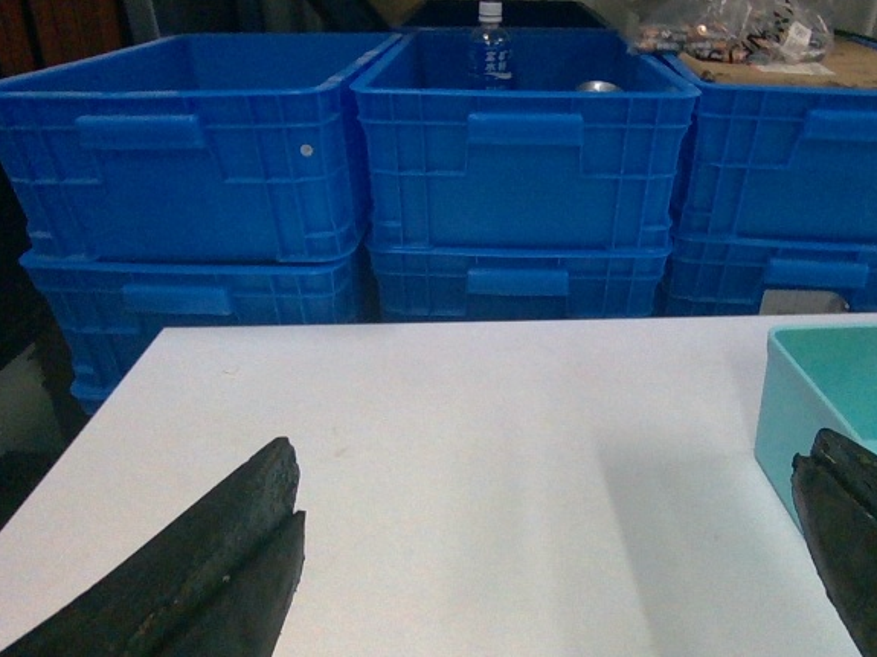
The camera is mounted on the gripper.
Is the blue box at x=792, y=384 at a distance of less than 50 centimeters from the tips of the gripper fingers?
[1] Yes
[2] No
1
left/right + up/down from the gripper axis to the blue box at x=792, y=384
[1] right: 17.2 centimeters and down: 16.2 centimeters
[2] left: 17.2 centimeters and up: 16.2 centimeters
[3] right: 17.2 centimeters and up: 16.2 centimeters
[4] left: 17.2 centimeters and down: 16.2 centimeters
1
